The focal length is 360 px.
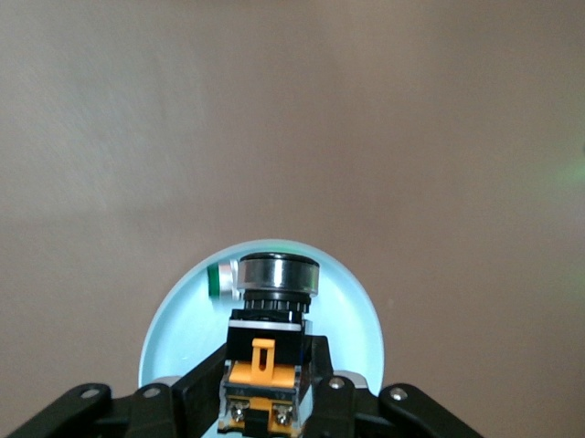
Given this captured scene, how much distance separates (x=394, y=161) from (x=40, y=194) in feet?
0.952

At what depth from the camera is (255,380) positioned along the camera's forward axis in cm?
12.3

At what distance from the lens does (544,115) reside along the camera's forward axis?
0.408 m

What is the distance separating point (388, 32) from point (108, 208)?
31.1cm

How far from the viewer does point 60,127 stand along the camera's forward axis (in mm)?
256

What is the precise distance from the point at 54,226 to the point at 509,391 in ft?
1.374

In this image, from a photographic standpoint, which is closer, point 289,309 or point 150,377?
point 289,309

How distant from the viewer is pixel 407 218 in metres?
0.333

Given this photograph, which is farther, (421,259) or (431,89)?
(431,89)

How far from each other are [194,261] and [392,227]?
0.583 ft

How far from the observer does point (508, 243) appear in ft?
1.197

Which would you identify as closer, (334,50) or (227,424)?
(227,424)

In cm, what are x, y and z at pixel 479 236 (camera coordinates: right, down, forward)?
(18.5, 1.4, 35.5)

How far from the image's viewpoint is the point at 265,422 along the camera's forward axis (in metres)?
0.121

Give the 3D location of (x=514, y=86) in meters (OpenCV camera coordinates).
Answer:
(0.249, -0.156, 0.400)

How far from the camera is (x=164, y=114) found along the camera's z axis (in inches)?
10.98

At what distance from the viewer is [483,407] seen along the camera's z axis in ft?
1.075
